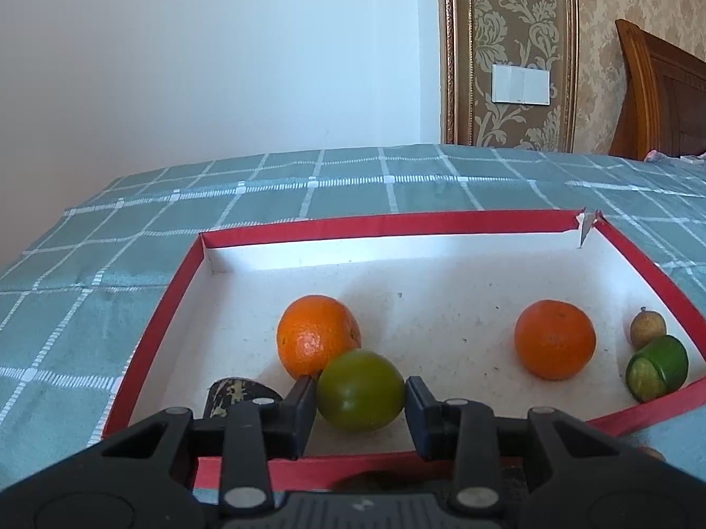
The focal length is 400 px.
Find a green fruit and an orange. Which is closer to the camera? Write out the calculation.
Green fruit: pixel (361, 399), depth ≈ 13.2 cm
Orange: pixel (318, 334), depth ≈ 17.0 cm
Compare the depths: 13.2 < 17.0
Closer to the camera: green fruit
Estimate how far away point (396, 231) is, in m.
0.289
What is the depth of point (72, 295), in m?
0.277
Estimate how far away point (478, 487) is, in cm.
6.4
